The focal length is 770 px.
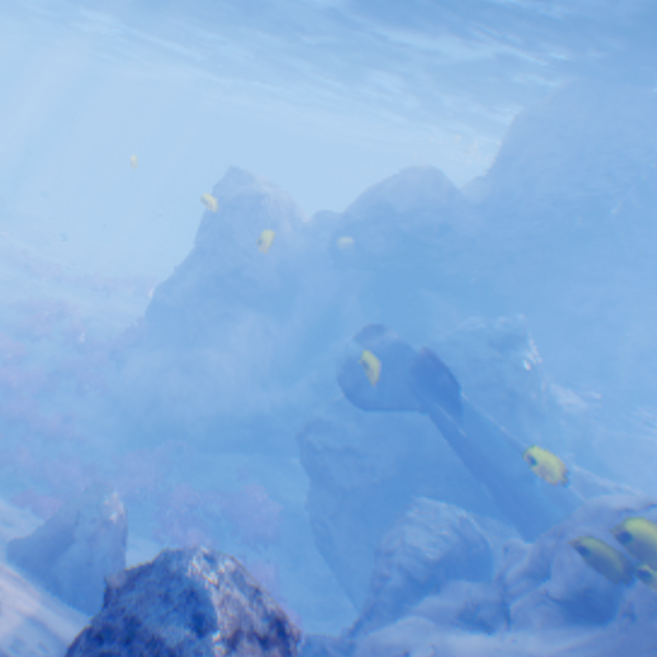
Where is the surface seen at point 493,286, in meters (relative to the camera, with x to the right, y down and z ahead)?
(4.96, -1.56, 25.94)

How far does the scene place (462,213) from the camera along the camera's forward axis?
2500 cm

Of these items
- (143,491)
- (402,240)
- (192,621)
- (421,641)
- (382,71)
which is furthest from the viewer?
(382,71)

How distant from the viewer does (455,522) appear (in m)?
15.4

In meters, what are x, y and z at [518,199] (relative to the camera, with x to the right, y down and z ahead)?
(5.70, -4.25, 25.40)

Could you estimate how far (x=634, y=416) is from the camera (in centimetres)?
2725

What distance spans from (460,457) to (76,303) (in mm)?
18929

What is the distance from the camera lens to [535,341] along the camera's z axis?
26604 millimetres

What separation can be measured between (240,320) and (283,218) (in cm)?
408

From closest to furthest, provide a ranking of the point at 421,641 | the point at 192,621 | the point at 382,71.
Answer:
the point at 192,621 → the point at 421,641 → the point at 382,71

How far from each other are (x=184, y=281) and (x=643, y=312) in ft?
49.2

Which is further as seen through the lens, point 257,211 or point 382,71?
point 382,71

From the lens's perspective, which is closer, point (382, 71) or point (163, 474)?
point (163, 474)

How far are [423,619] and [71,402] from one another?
15196 mm

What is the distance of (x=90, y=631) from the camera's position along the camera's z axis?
5.82 m

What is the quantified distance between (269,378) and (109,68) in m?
44.7

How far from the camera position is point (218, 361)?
2353 centimetres

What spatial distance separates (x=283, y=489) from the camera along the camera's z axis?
22.3 meters

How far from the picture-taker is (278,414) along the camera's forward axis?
23.5m

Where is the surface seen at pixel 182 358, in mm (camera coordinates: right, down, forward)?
(-4578, 819, 23550)

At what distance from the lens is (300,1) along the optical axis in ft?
78.4

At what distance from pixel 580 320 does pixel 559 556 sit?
1600 cm

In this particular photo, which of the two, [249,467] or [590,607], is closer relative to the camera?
[590,607]
